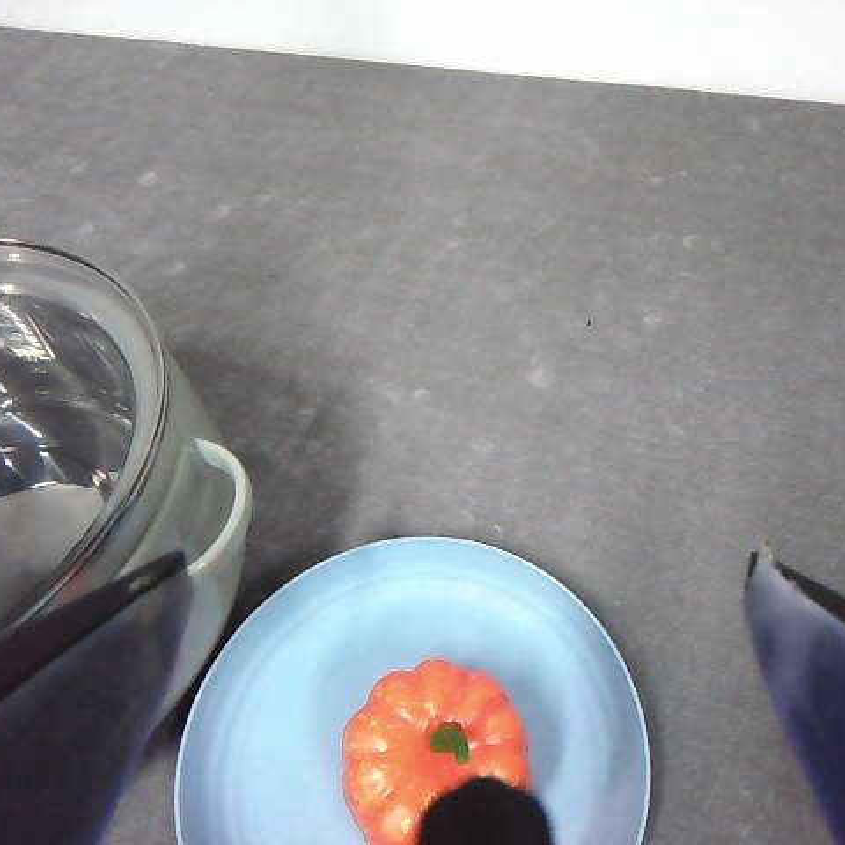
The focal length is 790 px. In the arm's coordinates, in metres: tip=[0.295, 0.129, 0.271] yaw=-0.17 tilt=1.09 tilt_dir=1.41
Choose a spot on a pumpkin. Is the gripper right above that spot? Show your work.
Pumpkin: at (433, 764)
Going straight down, the gripper lands: below the picture
Offset right in the picture ≈ -0.016 m
Offset up in the picture ≈ 0.032 m
Picture right, in the arm's axes = (cos(yaw), sin(yaw)) = (cos(-0.17), sin(-0.17)) = (0.986, -0.169)
Picture up, in the arm's axes = (-sin(yaw), cos(yaw)) = (0.169, 0.986)
Move = offset right * picture right + offset up * picture up = -0.016 * (0.986, -0.169) + 0.032 * (0.169, 0.986) = (-0.010, 0.034) m
New position = tip + move = (0.295, 0.129) + (-0.010, 0.034) = (0.285, 0.163) m
Distance to move = sqrt((-0.010)^2 + 0.034^2) = 0.035 m
Lined up (within 0.02 m)? 0.035 >= 0.02, so no
